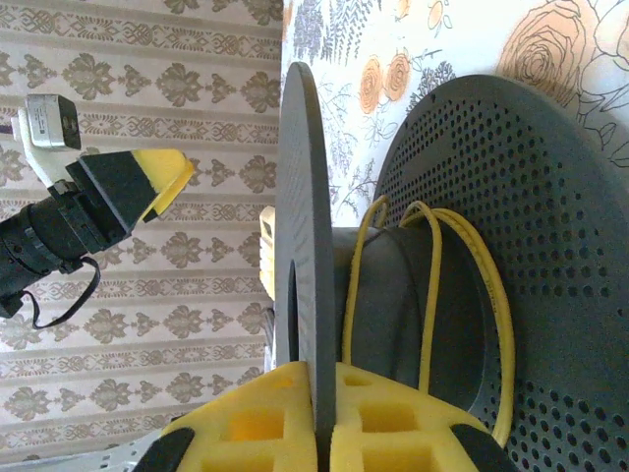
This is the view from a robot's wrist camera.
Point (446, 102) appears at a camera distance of 158 mm.
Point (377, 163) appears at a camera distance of 252 mm.
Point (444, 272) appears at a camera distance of 142 mm.
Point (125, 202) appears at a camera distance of 278 mm.
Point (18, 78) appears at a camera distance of 572 mm.
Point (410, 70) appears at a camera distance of 209 mm.
